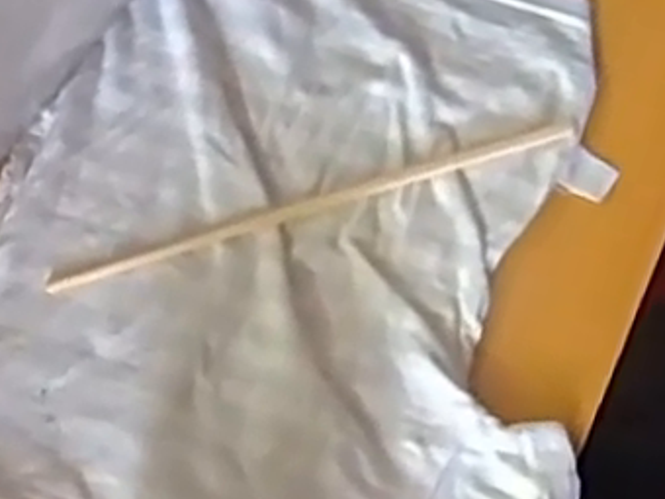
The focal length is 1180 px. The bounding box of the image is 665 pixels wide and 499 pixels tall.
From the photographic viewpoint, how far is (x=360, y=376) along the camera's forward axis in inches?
18.40

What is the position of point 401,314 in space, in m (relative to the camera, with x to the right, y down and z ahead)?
(0.027, 0.026, 0.471)

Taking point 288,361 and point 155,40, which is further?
point 155,40

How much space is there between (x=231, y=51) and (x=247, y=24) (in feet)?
0.05

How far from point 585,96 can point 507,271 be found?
8.7 centimetres

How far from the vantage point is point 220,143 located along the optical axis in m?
0.49

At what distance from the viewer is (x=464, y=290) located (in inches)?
18.87

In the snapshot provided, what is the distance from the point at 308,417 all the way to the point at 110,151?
14.1 centimetres

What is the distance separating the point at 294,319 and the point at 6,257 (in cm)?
12.0

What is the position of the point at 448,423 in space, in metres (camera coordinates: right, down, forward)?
(0.044, 0.067, 0.456)

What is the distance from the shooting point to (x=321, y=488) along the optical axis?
449 millimetres

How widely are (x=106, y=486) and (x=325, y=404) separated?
0.292ft

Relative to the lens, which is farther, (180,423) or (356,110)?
(356,110)

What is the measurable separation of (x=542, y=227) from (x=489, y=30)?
3.78 inches

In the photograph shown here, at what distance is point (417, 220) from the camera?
49.1cm

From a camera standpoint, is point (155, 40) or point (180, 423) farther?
point (155, 40)

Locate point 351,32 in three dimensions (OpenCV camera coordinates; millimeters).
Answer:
(8, -96, 523)

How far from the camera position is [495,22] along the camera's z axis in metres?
0.53

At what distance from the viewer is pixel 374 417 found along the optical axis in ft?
1.52

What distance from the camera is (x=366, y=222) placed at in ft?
1.61

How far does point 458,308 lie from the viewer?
18.75 inches
